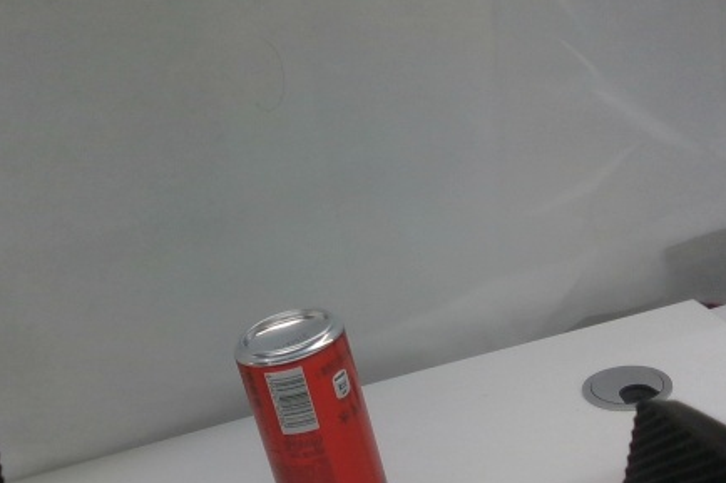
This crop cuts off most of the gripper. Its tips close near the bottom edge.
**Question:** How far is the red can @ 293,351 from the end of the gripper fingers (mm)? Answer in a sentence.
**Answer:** The Euclidean distance from the gripper fingertips to the red can @ 293,351 is 219 mm.

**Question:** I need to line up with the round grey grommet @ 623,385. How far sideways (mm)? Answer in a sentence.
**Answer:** The side-to-side move that centers the gripper on the round grey grommet @ 623,385 is 213 mm to the right.

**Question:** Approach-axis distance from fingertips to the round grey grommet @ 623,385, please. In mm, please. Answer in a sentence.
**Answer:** Looking down the gripper's axis, the fingertips are behind the round grey grommet @ 623,385 by 346 mm.

